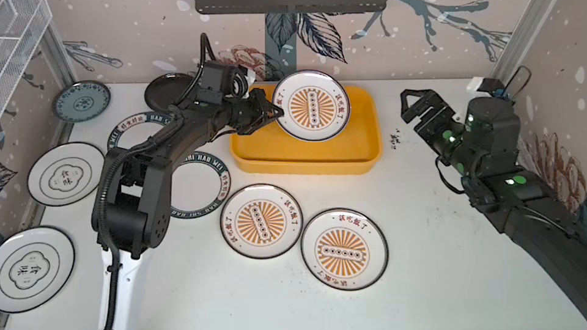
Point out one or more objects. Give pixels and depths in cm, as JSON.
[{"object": "small teal patterned plate", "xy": [84, 99], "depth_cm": 120.3}]
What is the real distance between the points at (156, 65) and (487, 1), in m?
0.86
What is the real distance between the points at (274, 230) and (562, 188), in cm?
66.0
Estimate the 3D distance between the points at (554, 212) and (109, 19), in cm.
100.0
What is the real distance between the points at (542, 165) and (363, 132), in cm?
43.6
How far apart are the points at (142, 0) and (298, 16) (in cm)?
38.4
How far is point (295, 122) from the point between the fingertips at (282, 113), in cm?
3.4
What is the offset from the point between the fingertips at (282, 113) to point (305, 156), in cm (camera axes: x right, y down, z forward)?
5.0, 9.4, -0.9
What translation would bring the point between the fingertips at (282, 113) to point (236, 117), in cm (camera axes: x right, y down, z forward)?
-9.7, 0.9, -10.8
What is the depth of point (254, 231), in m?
0.94
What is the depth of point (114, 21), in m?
1.11
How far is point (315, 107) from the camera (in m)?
1.02
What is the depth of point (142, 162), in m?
0.62
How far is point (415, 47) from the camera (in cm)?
119.0
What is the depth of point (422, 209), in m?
0.97
